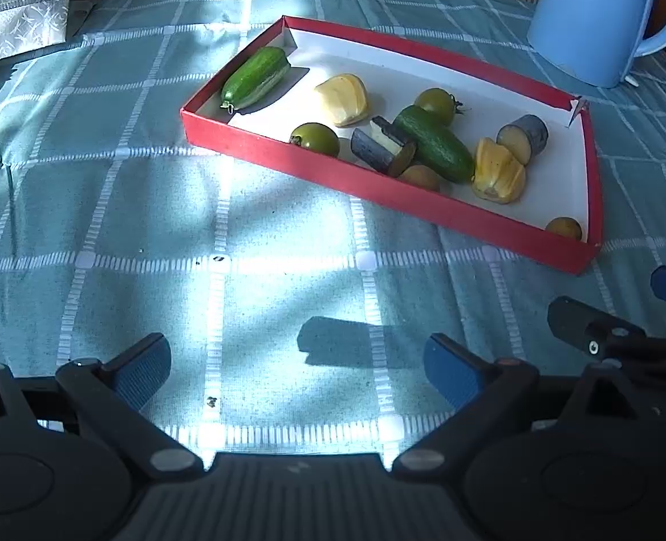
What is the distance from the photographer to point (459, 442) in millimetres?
68

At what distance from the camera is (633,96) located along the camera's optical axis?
44.5 cm

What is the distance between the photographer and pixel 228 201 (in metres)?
0.280

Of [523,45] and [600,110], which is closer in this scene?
[600,110]

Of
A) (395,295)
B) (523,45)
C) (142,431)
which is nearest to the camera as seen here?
(142,431)

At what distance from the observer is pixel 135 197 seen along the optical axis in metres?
0.274

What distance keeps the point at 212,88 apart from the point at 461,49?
292mm

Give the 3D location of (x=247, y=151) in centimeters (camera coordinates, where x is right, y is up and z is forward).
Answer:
(-6.0, 8.4, 28.9)

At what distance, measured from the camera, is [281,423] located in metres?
0.207

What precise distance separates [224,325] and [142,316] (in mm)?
49

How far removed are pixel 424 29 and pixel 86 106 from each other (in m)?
0.389

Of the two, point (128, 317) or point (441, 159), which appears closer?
point (128, 317)

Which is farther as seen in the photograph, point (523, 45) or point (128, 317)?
point (523, 45)

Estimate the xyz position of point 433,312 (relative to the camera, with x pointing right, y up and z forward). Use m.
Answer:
(0.060, -0.025, 0.250)

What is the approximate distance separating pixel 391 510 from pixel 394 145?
25.3 cm

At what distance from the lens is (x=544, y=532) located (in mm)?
45

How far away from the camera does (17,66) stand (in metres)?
0.368

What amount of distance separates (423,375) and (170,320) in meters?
0.146

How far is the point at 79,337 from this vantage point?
0.695 feet

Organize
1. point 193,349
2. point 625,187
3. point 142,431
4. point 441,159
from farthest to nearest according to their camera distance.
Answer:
point 625,187 → point 441,159 → point 193,349 → point 142,431

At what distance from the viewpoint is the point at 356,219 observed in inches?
11.08

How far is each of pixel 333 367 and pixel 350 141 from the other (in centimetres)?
17.6

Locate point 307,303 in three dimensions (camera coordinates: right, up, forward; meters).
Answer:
(-0.015, -0.019, 0.246)
